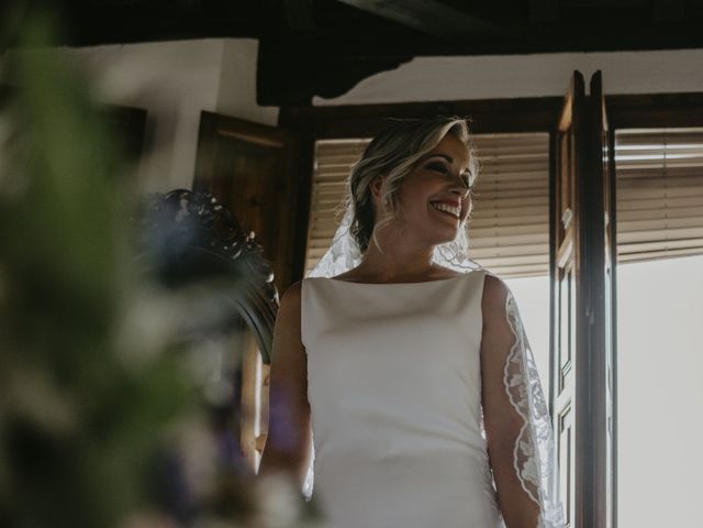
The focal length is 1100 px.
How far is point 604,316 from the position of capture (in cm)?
325

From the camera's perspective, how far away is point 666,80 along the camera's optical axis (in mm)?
3891

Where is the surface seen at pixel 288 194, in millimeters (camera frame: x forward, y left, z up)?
(3947, 226, 250)

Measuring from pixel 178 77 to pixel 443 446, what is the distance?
2.57m

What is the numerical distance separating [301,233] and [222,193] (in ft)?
1.04

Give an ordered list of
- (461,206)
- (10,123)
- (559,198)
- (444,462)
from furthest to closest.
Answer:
(559,198) > (461,206) > (444,462) > (10,123)

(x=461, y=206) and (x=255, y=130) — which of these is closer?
(x=461, y=206)

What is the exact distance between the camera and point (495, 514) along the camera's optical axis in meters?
1.86

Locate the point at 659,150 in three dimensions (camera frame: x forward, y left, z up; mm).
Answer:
(3943, -1103, 407)

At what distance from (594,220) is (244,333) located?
3.62ft

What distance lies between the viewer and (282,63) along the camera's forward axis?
4.17 m

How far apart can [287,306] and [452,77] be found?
81.5 inches

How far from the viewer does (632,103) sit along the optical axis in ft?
12.6

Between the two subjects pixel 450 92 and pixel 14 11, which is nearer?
pixel 14 11

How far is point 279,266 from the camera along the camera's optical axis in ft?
12.6

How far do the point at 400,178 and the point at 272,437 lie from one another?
0.61 m

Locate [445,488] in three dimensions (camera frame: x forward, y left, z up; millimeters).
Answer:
(1833, -156, -374)

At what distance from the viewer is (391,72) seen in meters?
4.11

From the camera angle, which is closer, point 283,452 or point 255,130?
point 283,452

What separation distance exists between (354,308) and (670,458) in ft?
25.1

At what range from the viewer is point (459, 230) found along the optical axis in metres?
2.35

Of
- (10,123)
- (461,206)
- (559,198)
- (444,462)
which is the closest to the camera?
(10,123)

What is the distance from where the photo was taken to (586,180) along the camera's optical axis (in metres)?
3.37
